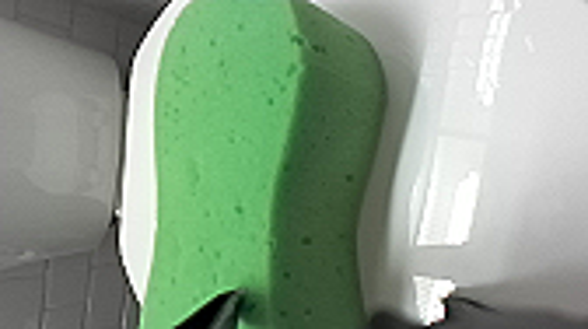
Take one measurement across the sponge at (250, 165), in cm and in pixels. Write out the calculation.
Actual size ≈ 10.8 cm
Edge pixels: (158, 160), (364, 173)
Apparent size = sqrt((364 - 158)^2 + (173 - 160)^2) = 206 px
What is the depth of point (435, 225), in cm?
12.9
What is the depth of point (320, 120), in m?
0.118
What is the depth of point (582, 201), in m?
0.099
